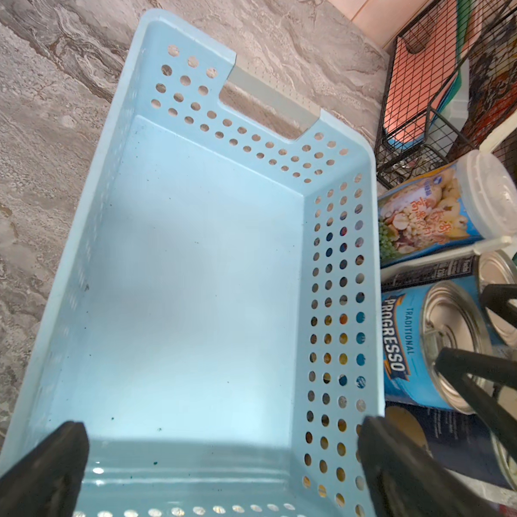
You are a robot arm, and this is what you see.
From where this photo was taken, how far away is the light blue basket at pixel (215, 374)?
[a] 22.8 centimeters
[b] 32.7 centimeters
[c] 46.7 centimeters
Answer:
a
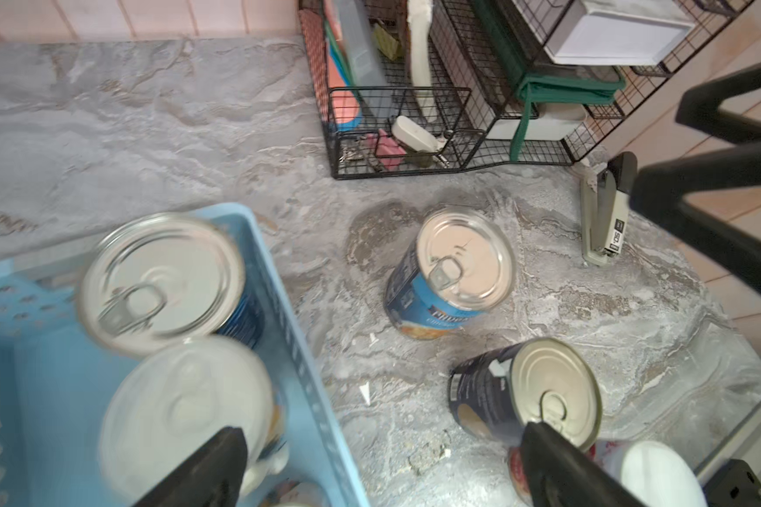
From where this photo was taken, how far away is the white-lidded can at pixel (162, 284)?
[a] 69.3 centimeters
[b] 17.1 centimeters
[c] 139.3 centimeters
[d] 34.5 centimeters
Answer:
b
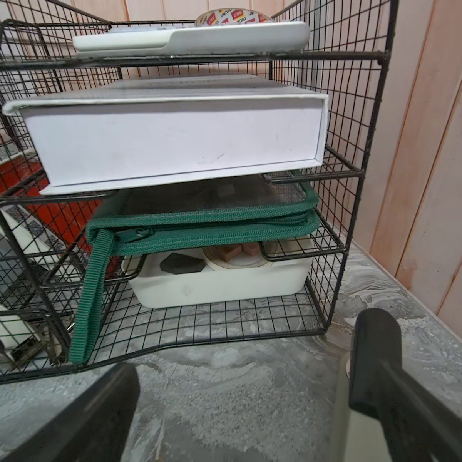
From where this photo was taken, how far away is the white box at pixel (143, 132)?
[a] 42.1 centimeters
[b] 29.5 centimeters
[c] 20.7 centimeters
[d] 14.5 centimeters
Answer:
d
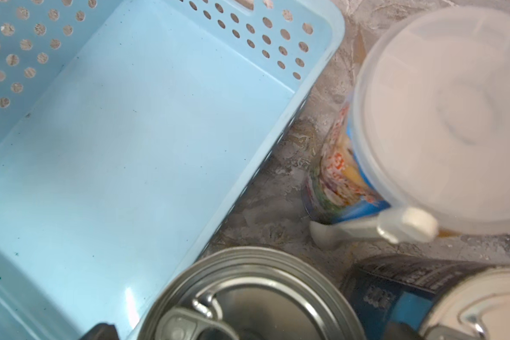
From where this photo was taken, how far away is the basket at pixel (73, 120)?
[a] 101.2 centimeters
[b] 49.7 centimeters
[c] 24.4 centimeters
Answer:
c
